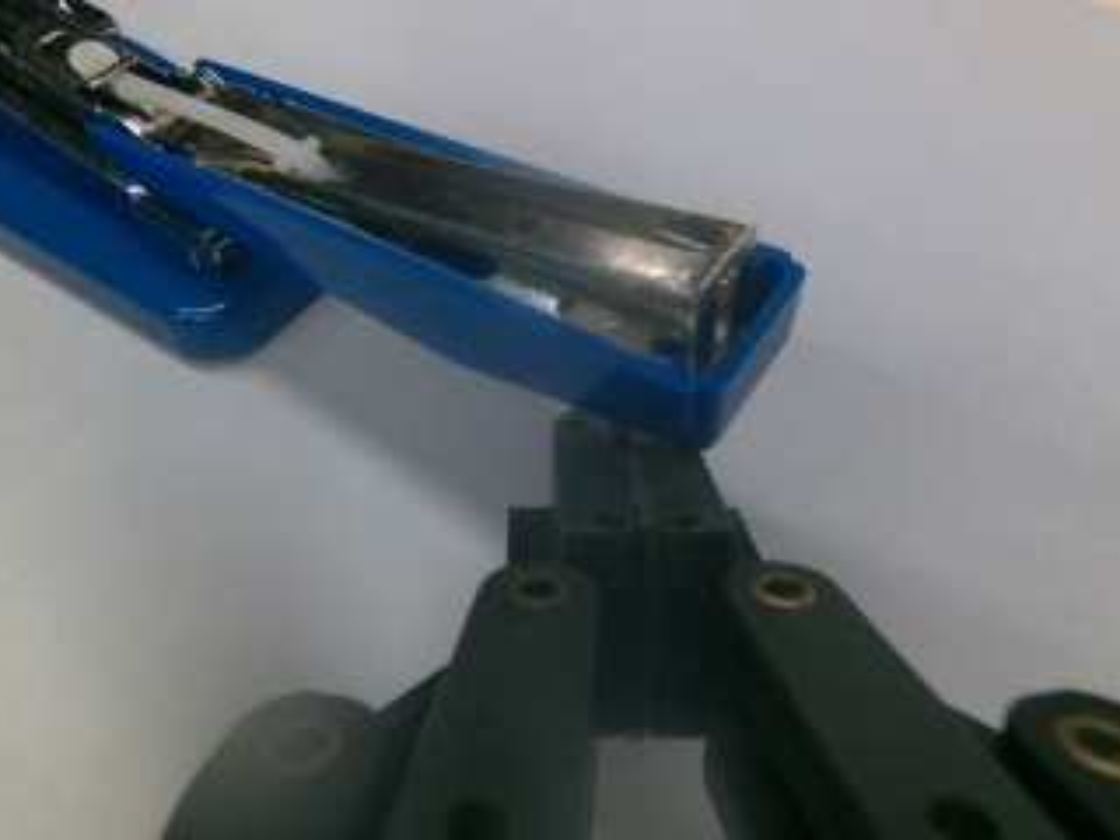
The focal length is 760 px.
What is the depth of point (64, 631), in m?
0.11
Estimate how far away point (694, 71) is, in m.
0.19
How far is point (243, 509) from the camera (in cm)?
11.9
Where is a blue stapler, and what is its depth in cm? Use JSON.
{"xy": [204, 194], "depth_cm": 11.6}
